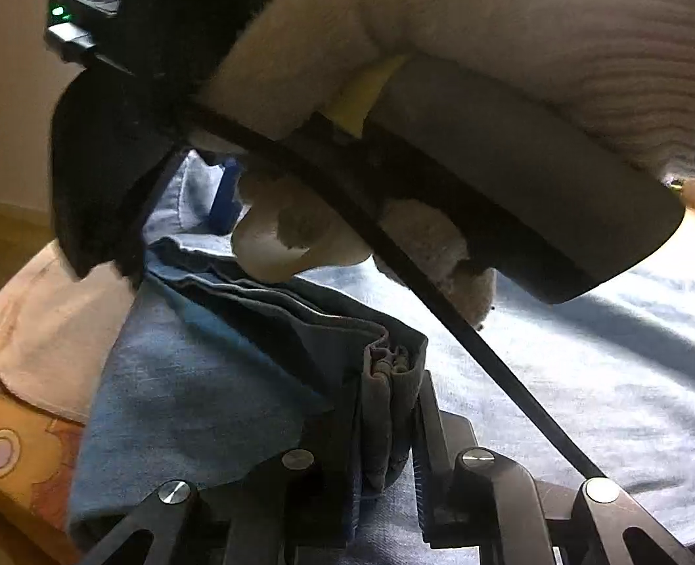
Input: Tell which is farther away: the spot at (90, 54) or the spot at (594, 546). Answer in JSON.
Output: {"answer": "spot at (90, 54)"}
Input: Give me the range from the camera to the spot at (592, 334). Answer in inches. Answer in JSON.
Output: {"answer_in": 6.6}
Input: How far does the camera sit from the spot at (230, 402) (inches)? Answer in JSON.
Output: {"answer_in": 5.1}
